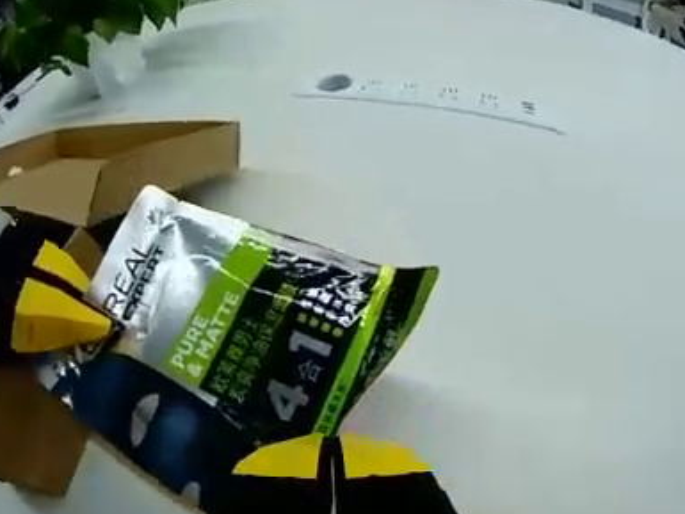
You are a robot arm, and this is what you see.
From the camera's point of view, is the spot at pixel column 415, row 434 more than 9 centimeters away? yes
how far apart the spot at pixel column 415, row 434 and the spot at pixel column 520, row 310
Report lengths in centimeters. 9.6
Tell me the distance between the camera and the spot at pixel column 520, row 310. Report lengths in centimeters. 20.5
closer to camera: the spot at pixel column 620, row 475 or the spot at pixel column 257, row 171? spot at pixel column 620, row 475
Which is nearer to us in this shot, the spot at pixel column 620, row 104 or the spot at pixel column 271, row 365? spot at pixel column 271, row 365
